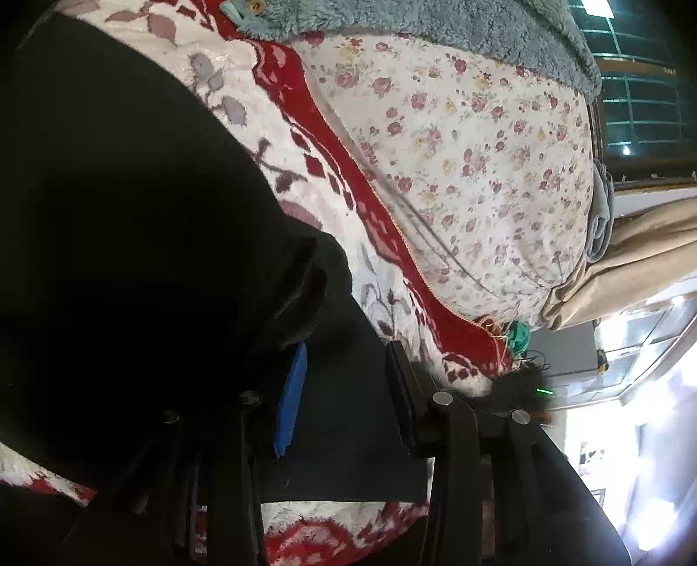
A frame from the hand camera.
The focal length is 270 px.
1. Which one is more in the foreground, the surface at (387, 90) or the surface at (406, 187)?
surface at (387, 90)
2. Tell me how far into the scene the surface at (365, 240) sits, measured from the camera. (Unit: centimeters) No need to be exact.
30
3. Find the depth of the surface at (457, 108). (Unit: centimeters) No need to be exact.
33
